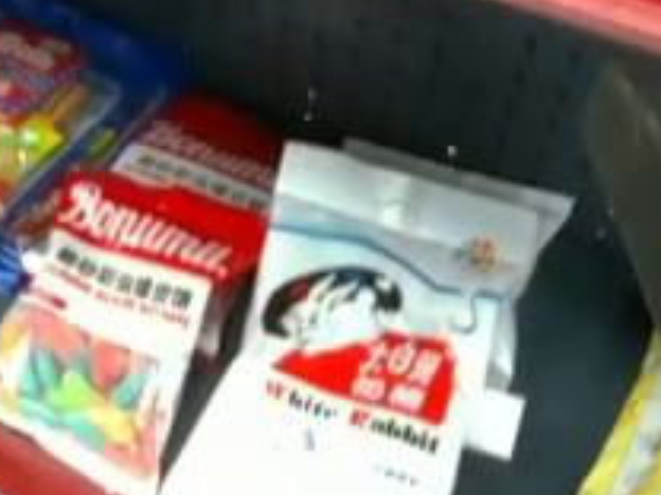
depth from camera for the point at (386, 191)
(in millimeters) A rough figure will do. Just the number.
611
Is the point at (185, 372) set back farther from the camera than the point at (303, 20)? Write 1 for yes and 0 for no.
0
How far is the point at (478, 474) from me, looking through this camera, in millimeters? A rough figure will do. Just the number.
578
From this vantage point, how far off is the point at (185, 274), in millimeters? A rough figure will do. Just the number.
571
